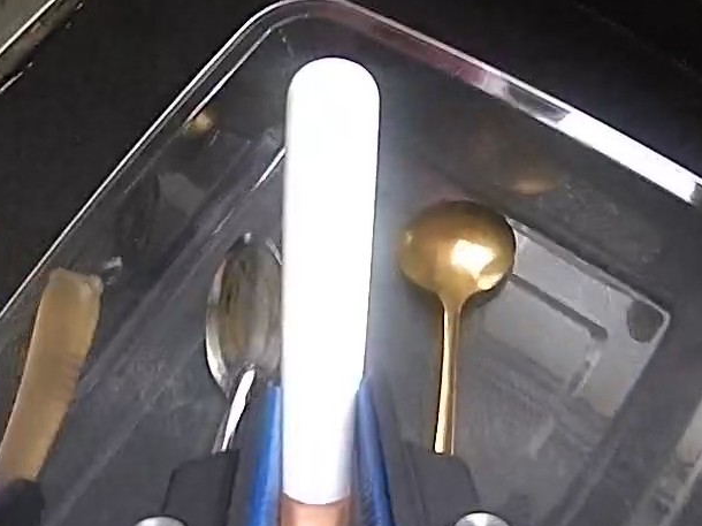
Q1. What's the overall length of the white handle at pixel (332, 108)? Tell me briefly.
A1. 8.6 cm or so.

Q2. How wide is the white handle at pixel (332, 108), for grasping purposes? Tell me briefly.
A2. About 1.6 cm across.

